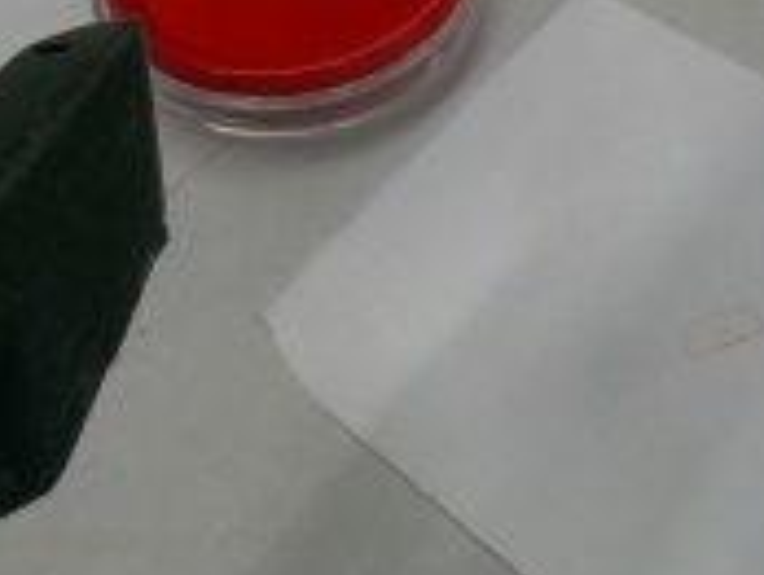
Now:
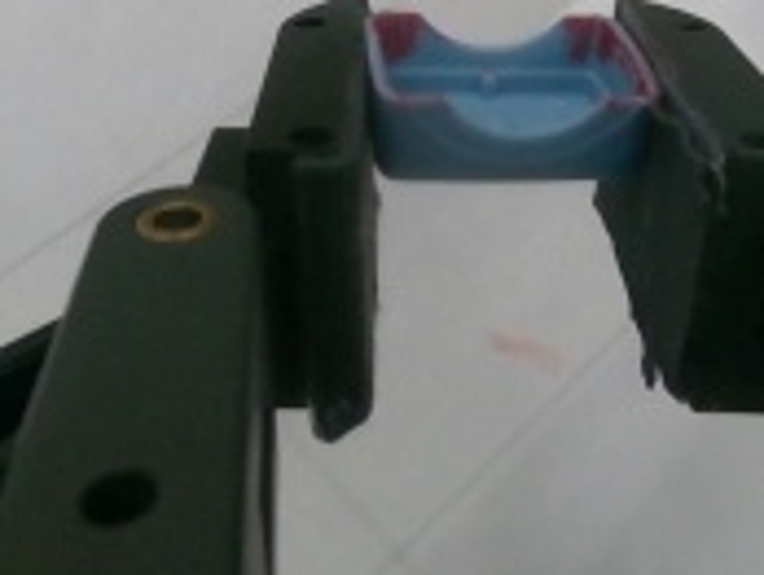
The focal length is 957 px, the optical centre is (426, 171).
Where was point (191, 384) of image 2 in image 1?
on the gripper
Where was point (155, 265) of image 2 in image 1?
on the gripper
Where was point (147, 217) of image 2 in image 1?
on the gripper
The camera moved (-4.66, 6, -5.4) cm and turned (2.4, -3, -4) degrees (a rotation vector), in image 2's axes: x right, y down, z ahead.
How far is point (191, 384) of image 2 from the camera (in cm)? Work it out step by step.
In image 1: it moves with the camera, so can't triangulate
Depth ≈ 6.1 cm
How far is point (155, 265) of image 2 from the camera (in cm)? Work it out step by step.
In image 1: it moves with the camera, so can't triangulate
Depth ≈ 7.2 cm
